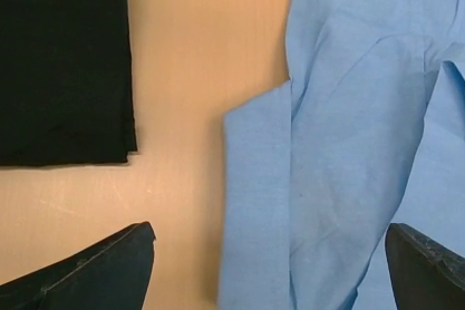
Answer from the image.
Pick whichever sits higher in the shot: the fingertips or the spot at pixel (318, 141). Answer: The spot at pixel (318, 141)
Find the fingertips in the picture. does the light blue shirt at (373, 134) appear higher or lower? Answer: Higher
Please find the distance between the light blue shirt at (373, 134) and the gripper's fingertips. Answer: About 0.158 m
